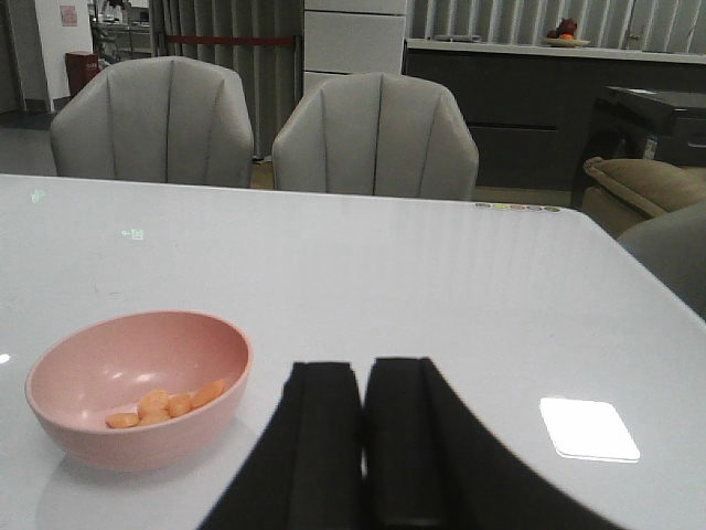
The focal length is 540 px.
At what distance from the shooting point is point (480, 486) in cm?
7.3

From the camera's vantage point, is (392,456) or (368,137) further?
(368,137)

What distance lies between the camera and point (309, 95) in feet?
4.164

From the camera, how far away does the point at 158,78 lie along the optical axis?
4.396 feet

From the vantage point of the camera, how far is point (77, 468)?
34.2 centimetres

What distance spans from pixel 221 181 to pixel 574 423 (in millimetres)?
1052

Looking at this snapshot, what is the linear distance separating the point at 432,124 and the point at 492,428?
37.38 inches

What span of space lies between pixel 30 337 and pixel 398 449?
1.612ft

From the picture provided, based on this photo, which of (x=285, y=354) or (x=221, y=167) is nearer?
(x=285, y=354)

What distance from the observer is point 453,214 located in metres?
0.844

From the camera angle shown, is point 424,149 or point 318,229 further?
point 424,149

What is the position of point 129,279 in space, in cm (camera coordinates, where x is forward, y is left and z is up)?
(59.0, 23.8, -3.0)

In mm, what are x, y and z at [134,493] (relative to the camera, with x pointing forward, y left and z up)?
(327, 129, -144)

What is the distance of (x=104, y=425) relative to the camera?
358mm

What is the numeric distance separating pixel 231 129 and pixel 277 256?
0.680 m

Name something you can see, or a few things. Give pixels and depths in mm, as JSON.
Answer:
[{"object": "bowl", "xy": [138, 387], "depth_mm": 388}]

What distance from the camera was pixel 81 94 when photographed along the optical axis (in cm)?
127.4

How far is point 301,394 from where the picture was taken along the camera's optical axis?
0.097 m
